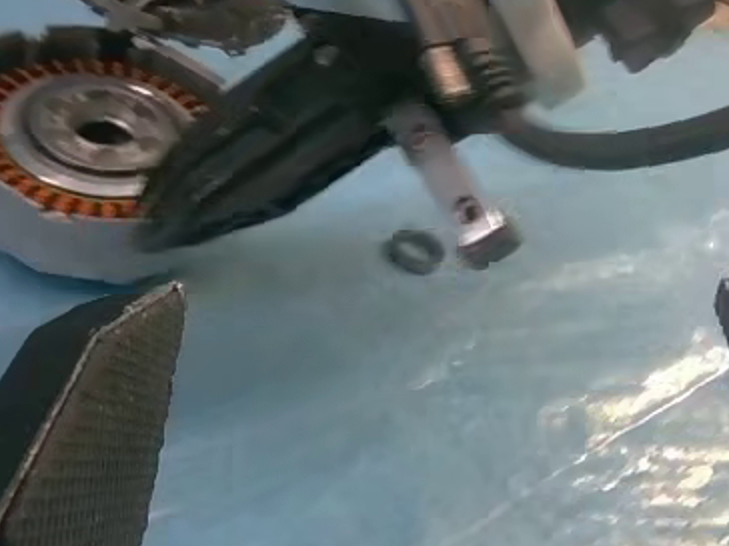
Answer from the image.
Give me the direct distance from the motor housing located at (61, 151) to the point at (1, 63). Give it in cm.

Around 3.6 centimetres.

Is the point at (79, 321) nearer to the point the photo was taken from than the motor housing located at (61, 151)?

Yes.

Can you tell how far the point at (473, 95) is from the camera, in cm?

Around 11.2 centimetres.

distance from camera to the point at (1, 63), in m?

Around 0.219 metres.

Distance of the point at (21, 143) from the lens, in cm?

Around 20.6 centimetres.

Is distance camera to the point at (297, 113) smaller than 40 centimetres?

Yes.

